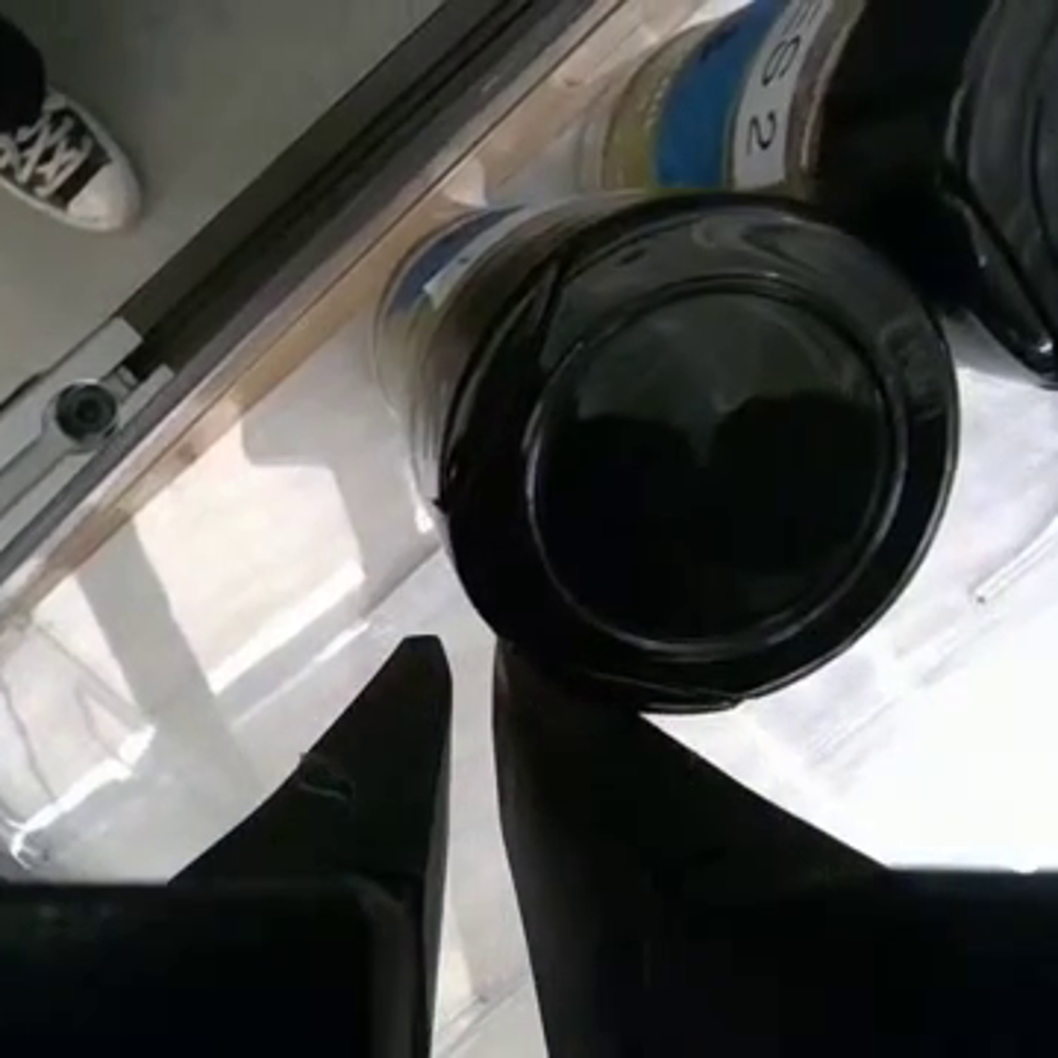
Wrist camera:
the lid located at [700, 518] width (real) (mm): 43
sensor-to-lid located at [700, 518] distance (mm): 81
